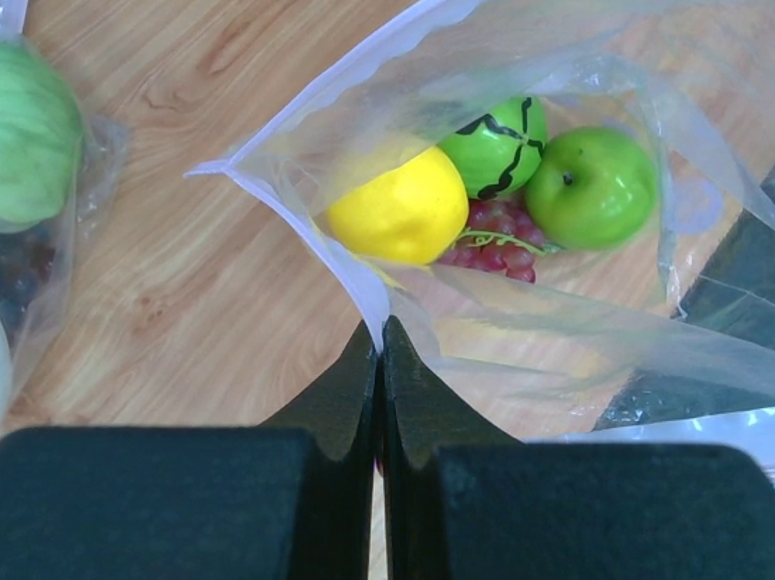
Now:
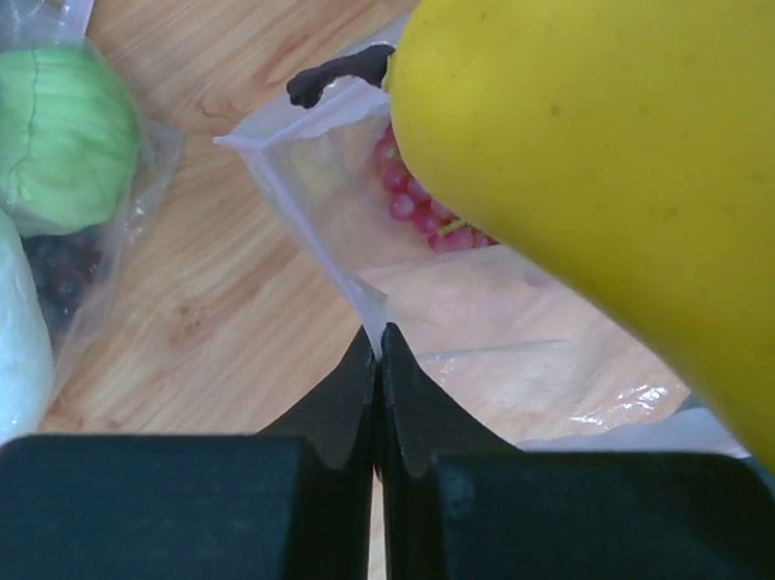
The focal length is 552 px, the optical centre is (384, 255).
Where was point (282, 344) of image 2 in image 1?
[245, 326]
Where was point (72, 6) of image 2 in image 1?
[6, 6]
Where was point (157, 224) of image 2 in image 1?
[111, 218]
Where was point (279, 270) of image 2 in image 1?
[237, 255]
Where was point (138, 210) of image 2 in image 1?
[91, 205]
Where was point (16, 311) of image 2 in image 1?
out of view
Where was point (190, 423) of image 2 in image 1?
[160, 411]
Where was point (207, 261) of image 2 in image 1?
[165, 250]
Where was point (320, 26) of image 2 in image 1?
[260, 11]
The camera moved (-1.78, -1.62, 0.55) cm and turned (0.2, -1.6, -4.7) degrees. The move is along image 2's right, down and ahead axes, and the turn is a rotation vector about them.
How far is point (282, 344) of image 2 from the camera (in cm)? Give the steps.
Match in image 1: (245, 326)
Lens distortion: small
Without the rotation = (245, 326) rotated by (-0.2, 1.6, 4.7) degrees = (256, 317)
Parallax in y = 317 - 344 = -27 px
Pixels from centre = 317 - 255 = 62 px
Depth = (focal length · move down - pixels from centre · move ahead) / parallax = (552 · (-1.62) - 62 · 0.55) / (-27) = (-894.24 - 34.1) / (-27) = -928.34 / (-27) = 34.4 cm
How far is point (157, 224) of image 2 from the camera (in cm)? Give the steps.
Match in image 1: (111, 218)
Lens distortion: small
Without the rotation = (111, 218) rotated by (-0.2, 1.6, 4.7) degrees = (134, 199)
Parallax in y = 199 - 224 = -25 px
Pixels from centre = 199 - 255 = -56 px
Depth = (focal length · move down - pixels from centre · move ahead) / parallax = (552 · (-1.62) - (-56) · 0.55) / (-25) = (-894.24 - (-30.8)) / (-25) = -863.44 / (-25) = 34.5 cm
